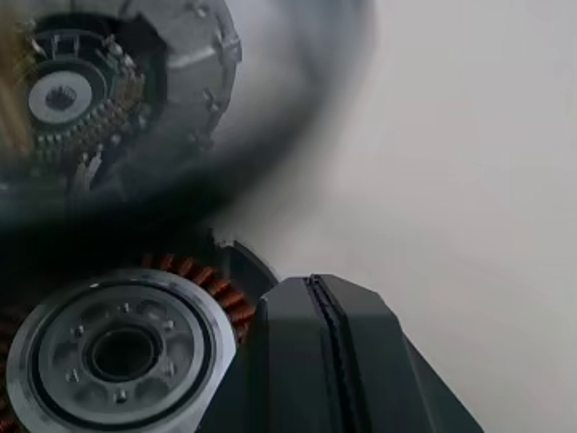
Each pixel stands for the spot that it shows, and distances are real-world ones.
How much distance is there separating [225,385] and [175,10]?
0.331 feet

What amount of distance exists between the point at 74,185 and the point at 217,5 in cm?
6.3

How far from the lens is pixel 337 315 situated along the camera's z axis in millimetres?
76

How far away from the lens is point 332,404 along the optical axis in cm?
6.4

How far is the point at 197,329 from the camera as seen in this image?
0.541ft

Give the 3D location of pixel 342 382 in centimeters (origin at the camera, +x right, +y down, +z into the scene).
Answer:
(0.6, 1.7, 6.6)

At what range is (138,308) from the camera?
0.169 metres

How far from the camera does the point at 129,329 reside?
16.4 centimetres

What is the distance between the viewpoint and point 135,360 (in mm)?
158

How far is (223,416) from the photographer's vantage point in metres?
0.069

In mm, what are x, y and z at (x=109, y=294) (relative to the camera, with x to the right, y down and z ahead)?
(-49, 21, 171)

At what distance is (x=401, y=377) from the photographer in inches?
2.64

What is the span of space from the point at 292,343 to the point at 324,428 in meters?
0.011

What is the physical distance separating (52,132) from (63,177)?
0.015 m

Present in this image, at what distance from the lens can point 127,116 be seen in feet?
0.550

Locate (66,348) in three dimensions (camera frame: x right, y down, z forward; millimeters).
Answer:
(-57, 34, 158)

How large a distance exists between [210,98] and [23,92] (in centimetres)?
5.0
